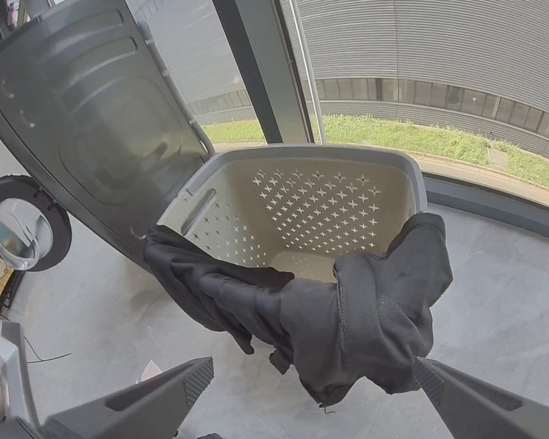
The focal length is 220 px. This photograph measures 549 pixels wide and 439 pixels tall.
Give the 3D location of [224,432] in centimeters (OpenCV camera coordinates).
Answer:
(-15.2, 52.8, 38.5)

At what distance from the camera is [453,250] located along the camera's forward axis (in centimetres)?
45.3

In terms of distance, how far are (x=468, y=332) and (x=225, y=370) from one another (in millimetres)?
620

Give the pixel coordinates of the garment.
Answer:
[349, 314]

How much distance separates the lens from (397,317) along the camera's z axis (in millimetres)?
135

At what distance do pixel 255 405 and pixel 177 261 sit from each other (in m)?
0.408

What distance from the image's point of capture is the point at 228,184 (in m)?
0.435

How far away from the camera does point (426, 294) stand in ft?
0.463

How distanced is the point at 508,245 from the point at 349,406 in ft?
2.022

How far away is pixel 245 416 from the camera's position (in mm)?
395

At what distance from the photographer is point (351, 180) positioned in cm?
31.3

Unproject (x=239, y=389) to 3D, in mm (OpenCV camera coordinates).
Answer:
(-105, 422, 443)

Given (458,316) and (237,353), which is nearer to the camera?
(458,316)

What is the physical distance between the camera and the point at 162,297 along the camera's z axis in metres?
0.729

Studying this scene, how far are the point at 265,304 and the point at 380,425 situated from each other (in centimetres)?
40.7

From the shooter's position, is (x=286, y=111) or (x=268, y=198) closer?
(x=268, y=198)

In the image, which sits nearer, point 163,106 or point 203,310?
point 203,310

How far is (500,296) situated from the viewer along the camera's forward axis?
0.327m
